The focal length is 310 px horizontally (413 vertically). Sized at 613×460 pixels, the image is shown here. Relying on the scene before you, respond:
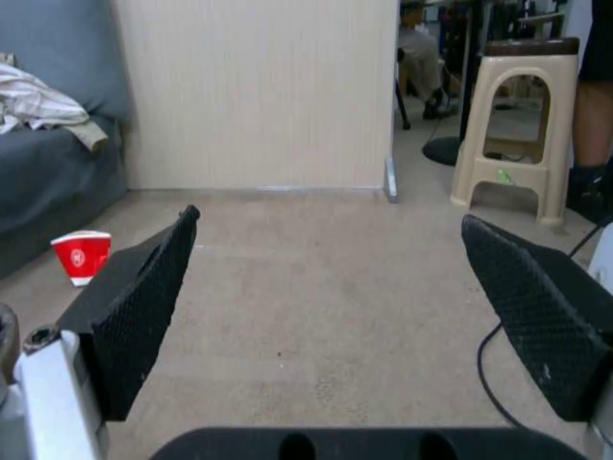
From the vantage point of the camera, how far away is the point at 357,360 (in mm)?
638

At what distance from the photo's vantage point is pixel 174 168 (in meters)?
1.404

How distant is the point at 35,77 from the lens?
113.4 centimetres

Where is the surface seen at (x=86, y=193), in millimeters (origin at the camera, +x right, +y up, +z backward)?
(-808, 99, -1130)

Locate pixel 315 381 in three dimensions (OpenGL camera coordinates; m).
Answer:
(0.014, -0.219, -0.599)

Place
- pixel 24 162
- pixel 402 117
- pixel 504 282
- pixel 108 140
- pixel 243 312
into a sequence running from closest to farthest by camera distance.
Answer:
pixel 504 282 < pixel 243 312 < pixel 24 162 < pixel 108 140 < pixel 402 117

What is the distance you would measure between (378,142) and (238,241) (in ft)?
2.189

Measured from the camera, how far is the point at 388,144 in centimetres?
131.7

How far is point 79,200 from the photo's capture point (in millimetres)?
1117

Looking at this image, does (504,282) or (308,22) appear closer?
(504,282)

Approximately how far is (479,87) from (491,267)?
120.1 centimetres

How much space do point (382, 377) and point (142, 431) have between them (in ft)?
1.423

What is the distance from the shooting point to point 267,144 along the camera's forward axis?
1.344 m

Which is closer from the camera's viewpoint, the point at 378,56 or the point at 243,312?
the point at 243,312

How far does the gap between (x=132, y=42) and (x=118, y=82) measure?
0.445ft

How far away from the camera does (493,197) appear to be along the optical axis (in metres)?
1.274

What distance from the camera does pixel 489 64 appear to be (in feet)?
3.417

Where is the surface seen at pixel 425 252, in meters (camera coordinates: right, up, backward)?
(0.361, -0.052, -0.958)

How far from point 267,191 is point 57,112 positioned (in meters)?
0.779

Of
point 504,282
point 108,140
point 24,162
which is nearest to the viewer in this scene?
point 504,282

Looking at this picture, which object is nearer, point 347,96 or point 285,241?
point 285,241

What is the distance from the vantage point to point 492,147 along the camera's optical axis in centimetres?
136.1

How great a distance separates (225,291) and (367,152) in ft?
2.549
